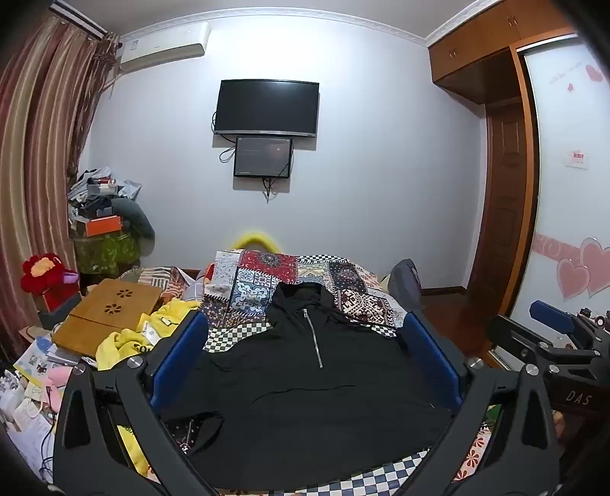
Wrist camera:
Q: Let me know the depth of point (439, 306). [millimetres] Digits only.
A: 1834
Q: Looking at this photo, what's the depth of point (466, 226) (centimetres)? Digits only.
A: 189.3
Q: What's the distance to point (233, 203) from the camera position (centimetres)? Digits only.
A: 161.6
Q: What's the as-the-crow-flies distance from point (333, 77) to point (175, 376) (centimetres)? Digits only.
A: 190.9
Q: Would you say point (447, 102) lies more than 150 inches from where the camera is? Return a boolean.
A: false
